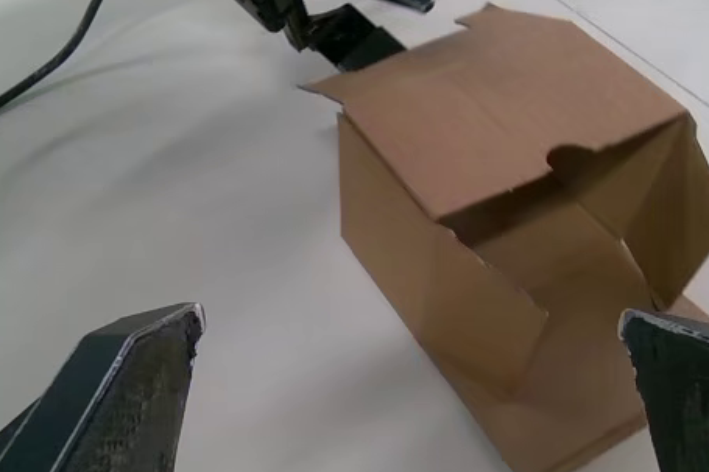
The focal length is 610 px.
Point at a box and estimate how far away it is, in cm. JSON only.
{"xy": [592, 211], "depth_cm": 25.8}
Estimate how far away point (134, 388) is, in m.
0.074
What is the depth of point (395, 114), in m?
0.211
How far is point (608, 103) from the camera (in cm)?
20.9
